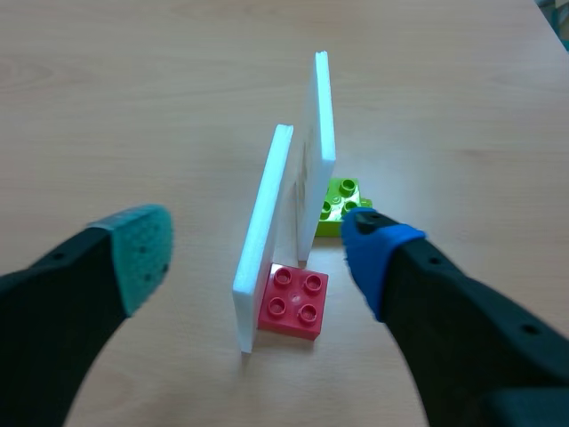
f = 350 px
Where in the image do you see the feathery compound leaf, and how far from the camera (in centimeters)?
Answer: I don't see the feathery compound leaf anywhere in the frame.
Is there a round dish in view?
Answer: nope
How much distance separates the camera from the point at (205, 36)? Roughly is fine. Reply in plain English.
Answer: Somewhere near 33 centimeters.
is there a red brick here
Answer: yep
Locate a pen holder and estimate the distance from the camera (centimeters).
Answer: This image doesn't seem to have a pen holder in it.
Measure how far the point at (172, 406) and the point at (220, 67) are from each other. Roughly is fine. Reply in plain English.
Answer: 27 centimeters
